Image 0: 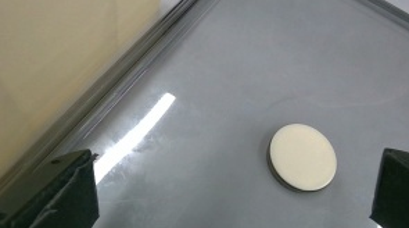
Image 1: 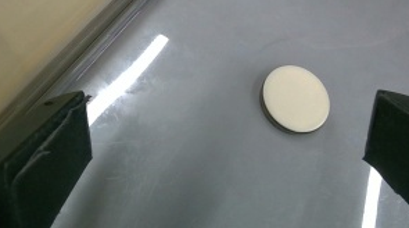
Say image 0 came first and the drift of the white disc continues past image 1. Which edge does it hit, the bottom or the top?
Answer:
The top.
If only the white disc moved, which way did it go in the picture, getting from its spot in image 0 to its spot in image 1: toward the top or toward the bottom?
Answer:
Toward the top.
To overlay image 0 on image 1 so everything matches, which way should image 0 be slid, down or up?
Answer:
Up.
